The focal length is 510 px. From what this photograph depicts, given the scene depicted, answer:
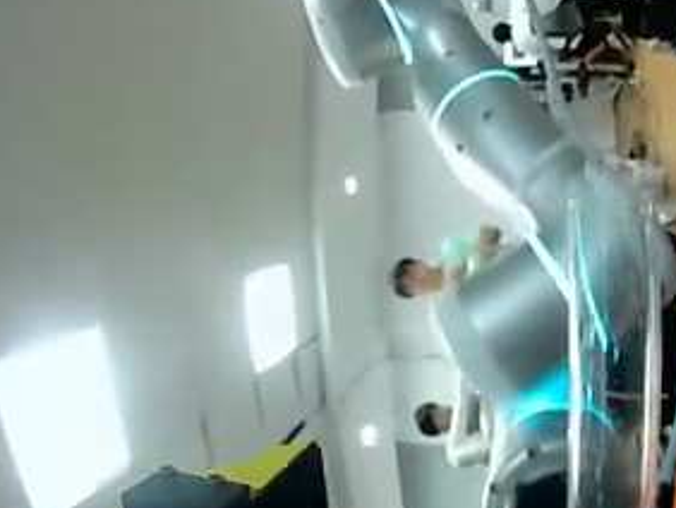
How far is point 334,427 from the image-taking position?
13.088ft

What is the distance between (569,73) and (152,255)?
3753 millimetres

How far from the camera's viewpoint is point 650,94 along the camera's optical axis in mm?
3133

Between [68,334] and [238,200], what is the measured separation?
1507 millimetres

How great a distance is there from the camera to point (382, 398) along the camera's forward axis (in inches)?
208.07

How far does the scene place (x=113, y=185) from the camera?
2041 millimetres

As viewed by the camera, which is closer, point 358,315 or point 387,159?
point 358,315

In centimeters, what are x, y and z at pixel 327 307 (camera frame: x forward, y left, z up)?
(400.6, 9.1, -41.8)

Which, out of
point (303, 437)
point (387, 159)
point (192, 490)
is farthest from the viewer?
point (387, 159)

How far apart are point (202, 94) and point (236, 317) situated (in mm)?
1252

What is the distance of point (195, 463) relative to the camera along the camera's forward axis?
2.390 m

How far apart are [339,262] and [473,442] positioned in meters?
2.834

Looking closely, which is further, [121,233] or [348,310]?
[348,310]

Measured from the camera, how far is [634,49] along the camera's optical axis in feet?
11.605

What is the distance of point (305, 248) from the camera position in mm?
3916

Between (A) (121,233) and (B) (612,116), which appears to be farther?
(B) (612,116)

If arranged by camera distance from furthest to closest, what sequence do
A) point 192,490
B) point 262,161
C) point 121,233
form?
point 262,161
point 121,233
point 192,490

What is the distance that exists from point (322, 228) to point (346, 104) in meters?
1.222

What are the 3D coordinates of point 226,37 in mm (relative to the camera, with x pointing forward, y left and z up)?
(2770, 728, 1235)

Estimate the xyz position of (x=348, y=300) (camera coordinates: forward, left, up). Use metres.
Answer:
(4.474, -0.091, -0.407)

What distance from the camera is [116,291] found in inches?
80.69

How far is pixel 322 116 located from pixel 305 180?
530 mm

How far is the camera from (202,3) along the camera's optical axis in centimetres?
251.1
